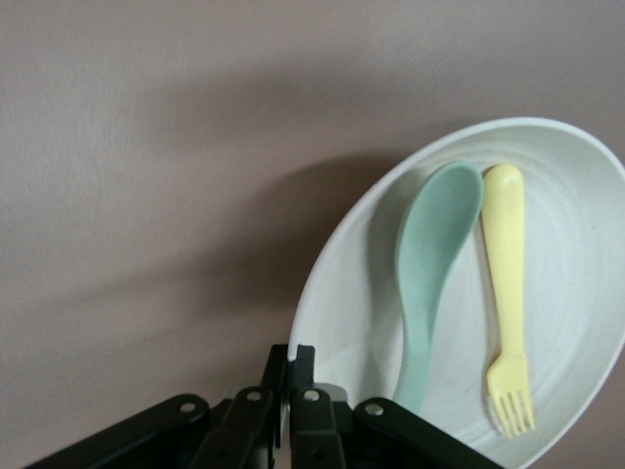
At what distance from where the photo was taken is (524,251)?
0.199 m

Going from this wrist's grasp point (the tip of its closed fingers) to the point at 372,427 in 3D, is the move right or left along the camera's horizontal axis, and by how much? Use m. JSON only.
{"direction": "right", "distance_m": 0.026}

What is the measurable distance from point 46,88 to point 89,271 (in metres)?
0.082

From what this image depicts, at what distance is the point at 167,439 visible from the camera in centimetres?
10.0

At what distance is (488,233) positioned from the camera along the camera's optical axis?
7.34 inches

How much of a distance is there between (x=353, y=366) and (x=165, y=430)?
0.101 metres

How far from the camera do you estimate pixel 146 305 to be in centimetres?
19.2

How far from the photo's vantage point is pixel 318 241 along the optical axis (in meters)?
0.206

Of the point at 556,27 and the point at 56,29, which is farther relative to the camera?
the point at 556,27

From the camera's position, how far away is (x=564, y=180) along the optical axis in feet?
0.586

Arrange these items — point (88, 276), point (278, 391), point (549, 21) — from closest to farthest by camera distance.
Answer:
point (278, 391)
point (88, 276)
point (549, 21)

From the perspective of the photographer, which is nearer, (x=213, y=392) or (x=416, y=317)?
(x=416, y=317)

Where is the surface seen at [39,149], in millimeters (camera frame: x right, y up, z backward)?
(-119, 39, -162)

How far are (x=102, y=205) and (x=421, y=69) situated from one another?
17.1 centimetres

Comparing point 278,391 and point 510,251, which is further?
point 510,251

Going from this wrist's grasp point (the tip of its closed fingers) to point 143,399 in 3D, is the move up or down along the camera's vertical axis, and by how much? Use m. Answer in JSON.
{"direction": "down", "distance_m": 0.025}

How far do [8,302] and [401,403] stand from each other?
0.192m

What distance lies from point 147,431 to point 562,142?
0.609 ft

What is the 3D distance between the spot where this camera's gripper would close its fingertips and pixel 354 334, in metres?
0.036

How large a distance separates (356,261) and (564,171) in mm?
106

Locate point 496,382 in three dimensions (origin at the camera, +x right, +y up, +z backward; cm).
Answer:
(10.2, -8.1, -21.1)

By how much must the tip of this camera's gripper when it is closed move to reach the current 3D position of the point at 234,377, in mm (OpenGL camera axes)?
(-36, -17, -51)

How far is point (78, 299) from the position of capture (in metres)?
0.183

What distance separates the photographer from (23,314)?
178mm

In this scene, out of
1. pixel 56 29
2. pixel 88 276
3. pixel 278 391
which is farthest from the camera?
pixel 88 276

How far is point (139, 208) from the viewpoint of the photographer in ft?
0.585

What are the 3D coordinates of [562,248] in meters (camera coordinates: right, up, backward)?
(0.131, -0.005, -0.199)
